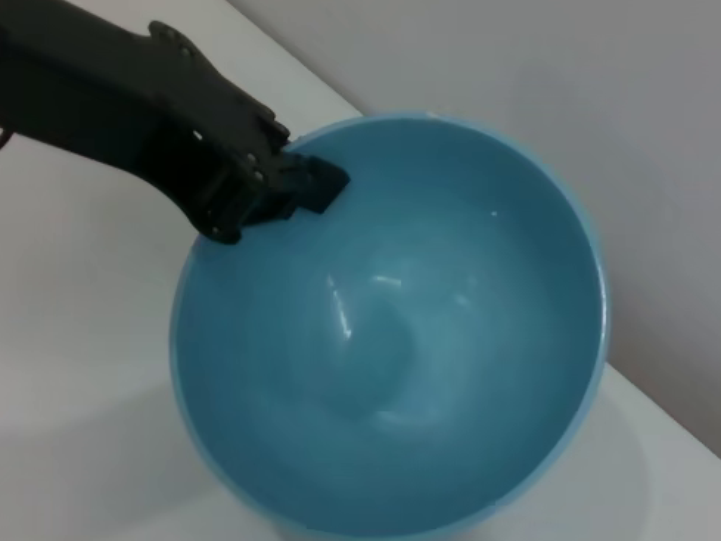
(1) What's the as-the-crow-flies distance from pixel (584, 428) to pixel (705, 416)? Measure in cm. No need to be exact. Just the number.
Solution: 8
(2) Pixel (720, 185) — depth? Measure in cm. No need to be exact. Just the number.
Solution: 38
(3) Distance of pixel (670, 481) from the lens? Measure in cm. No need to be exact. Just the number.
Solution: 39
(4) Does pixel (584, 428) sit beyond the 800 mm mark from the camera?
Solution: No
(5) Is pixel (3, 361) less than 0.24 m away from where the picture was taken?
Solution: No
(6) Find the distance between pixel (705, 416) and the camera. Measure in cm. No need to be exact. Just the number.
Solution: 44
